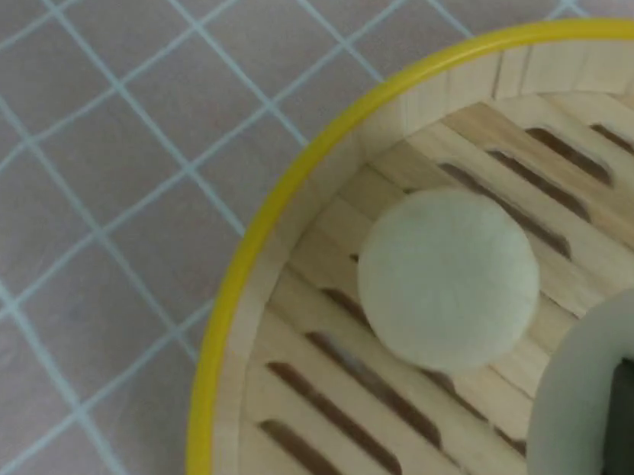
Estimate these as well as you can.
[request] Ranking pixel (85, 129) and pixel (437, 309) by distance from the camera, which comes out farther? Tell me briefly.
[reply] Of the two, pixel (85, 129) and pixel (437, 309), the farther is pixel (85, 129).
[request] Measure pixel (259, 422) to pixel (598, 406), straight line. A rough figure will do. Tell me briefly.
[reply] The actual distance between pixel (259, 422) and pixel (598, 406) is close to 13 centimeters.
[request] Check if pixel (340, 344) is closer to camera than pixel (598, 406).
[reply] no
